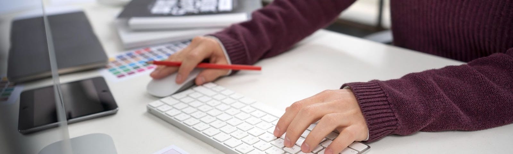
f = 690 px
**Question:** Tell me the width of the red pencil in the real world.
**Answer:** 7 mm

